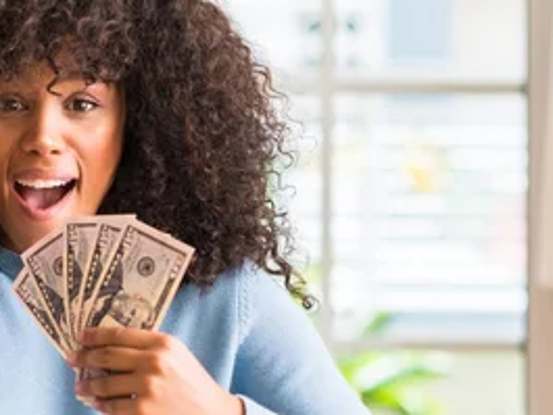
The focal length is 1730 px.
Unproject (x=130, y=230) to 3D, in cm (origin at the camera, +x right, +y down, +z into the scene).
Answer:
(-14, 2, 166)

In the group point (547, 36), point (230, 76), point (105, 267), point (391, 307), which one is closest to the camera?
point (105, 267)

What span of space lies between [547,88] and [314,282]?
89 cm

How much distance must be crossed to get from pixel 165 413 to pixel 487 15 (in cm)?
328

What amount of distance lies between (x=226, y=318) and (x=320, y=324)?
1707 millimetres

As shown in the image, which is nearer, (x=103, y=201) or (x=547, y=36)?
(x=103, y=201)

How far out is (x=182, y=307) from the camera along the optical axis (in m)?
1.87

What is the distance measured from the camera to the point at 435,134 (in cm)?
434

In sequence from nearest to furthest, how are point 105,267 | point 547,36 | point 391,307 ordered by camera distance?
point 105,267, point 547,36, point 391,307

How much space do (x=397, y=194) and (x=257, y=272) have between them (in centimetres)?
235

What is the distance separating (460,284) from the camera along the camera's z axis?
4223 millimetres

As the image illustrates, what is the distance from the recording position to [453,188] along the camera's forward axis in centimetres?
432

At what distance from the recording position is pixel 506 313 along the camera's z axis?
15.4ft

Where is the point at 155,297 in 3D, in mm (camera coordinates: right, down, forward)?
(-118, 87, 1677)

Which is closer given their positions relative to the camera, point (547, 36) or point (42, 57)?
point (42, 57)

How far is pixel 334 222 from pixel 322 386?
5.72ft

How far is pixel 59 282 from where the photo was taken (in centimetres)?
166

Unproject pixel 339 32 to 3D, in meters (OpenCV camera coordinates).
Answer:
(0.13, -0.37, 3.69)

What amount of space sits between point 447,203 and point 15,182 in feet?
8.51

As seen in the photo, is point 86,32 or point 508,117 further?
point 508,117

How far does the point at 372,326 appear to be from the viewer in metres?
4.45

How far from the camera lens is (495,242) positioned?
455cm

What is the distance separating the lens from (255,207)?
1.96 metres
